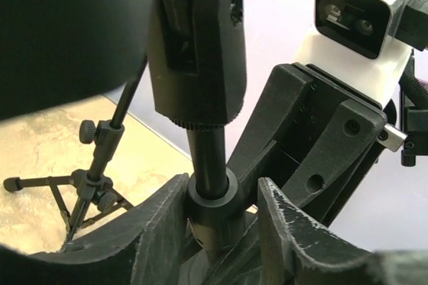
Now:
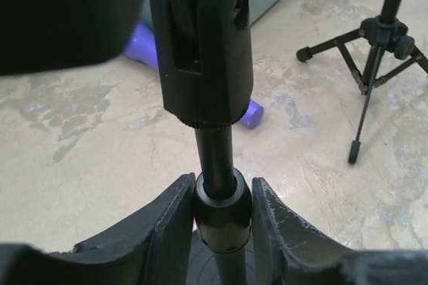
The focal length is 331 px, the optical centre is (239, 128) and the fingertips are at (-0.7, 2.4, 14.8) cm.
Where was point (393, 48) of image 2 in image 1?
[97, 201]
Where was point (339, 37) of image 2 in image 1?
[52, 178]
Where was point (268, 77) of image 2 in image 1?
out of view
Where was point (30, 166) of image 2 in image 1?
out of view
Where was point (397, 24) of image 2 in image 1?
[103, 181]
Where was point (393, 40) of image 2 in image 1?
[98, 194]
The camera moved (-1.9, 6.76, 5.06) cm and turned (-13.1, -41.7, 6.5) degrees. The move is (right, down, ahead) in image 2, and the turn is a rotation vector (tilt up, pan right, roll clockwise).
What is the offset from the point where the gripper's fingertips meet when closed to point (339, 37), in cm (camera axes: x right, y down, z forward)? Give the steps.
In image 1: (52, 178)
Lens distortion: small
Corrected for the turn = (52, 178) rotated by (13.1, 41.7, -6.5) degrees = (314, 103)
Parallax in y = 103 − 37 = 66 px
Pixels from centre = 103 − 128 = -25 px
Depth = (focal length × move down − pixels from centre × move ahead) ÷ parallax = (331 × 6.76 − (-25) × 5.06) ÷ 66 = (2237.56 − (-126.5)) ÷ 66 = 2364.06 ÷ 66 = 35.8 cm
Right of the camera = (x − centre x) × depth ÷ focal length = (339 − 239) × 35.8 ÷ 331 = 10.8 cm
Down from the camera = (y − centre y) × depth ÷ focal length = (37 − 128) × 35.8 ÷ 331 = -9.8 cm
From the fingertips = (right, down, depth) − fingertips = (10.8, -9.8, 35.8) − (-0.7, 2.4, 14.8) = (11.5, -12.2, 21.0) cm
Would closing now pinch that exact spot? no
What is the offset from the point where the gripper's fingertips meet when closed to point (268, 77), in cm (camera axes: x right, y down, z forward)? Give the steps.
In image 1: out of view, so can't triangulate
Estimated depth ≈ 39.7 cm
Right of the camera = (x − centre x) × depth ÷ focal length = (268 − 239) × 39.7 ÷ 331 = 3.5 cm
Down from the camera = (y − centre y) × depth ÷ focal length = (77 − 128) × 39.7 ÷ 331 = -6.1 cm
From the fingertips = (right, down, depth) − fingertips = (3.5, -6.1, 39.7) − (-0.7, 2.4, 14.8) = (4.2, -8.5, 24.9) cm
Would closing now pinch that exact spot? no
